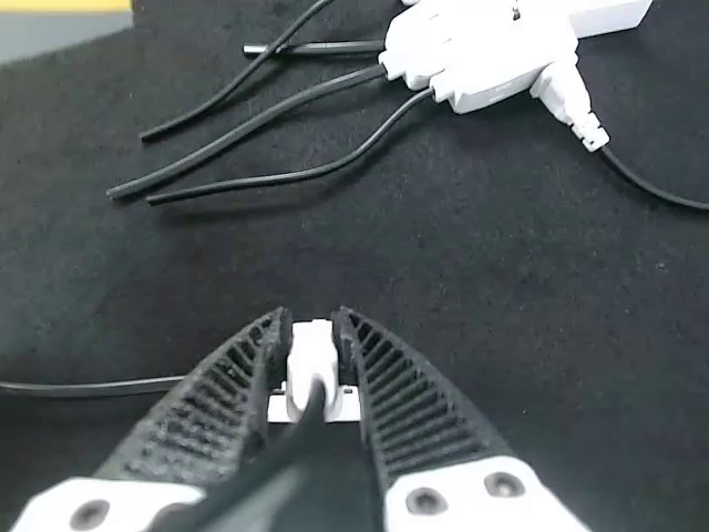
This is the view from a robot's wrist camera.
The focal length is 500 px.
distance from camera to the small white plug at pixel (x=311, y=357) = 12 cm
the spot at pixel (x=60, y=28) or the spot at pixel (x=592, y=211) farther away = the spot at pixel (x=60, y=28)
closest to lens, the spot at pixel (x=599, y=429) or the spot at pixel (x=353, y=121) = the spot at pixel (x=599, y=429)
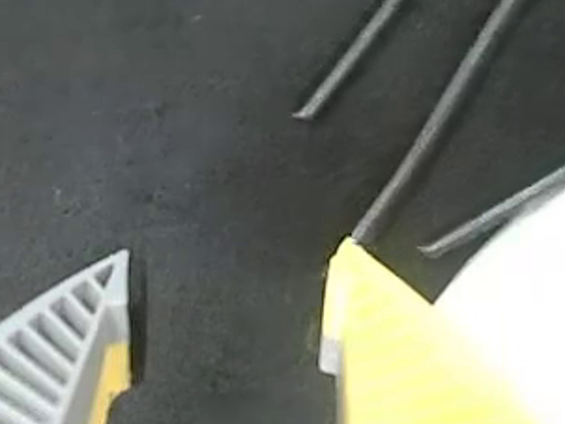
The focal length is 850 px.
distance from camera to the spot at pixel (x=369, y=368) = 10 cm
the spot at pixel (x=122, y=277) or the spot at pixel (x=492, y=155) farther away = the spot at pixel (x=492, y=155)
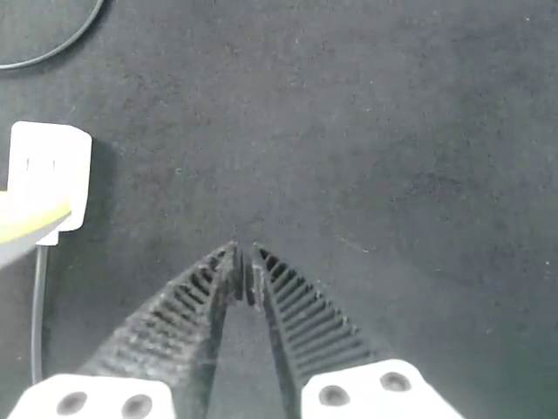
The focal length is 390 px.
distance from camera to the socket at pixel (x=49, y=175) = 18 cm
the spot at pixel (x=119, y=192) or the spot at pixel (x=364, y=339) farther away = the spot at pixel (x=119, y=192)
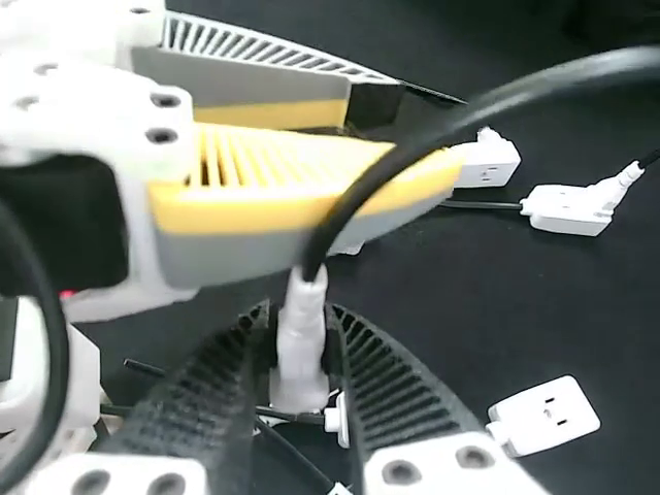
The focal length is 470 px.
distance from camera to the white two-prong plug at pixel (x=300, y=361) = 11 cm
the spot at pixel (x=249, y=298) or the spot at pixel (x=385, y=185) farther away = the spot at pixel (x=249, y=298)
